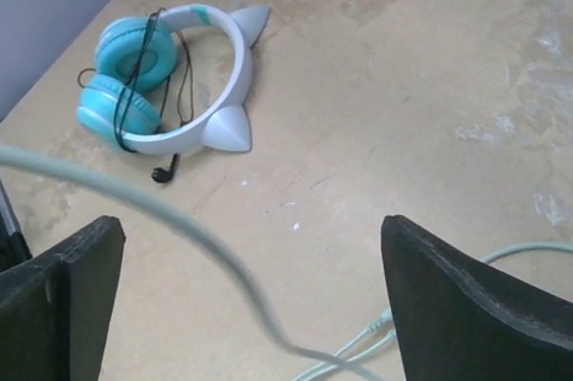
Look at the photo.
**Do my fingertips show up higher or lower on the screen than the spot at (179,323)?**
higher

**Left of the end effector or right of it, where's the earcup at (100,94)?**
left

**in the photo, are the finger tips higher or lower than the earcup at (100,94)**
lower

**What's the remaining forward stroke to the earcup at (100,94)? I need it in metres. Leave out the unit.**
0.300

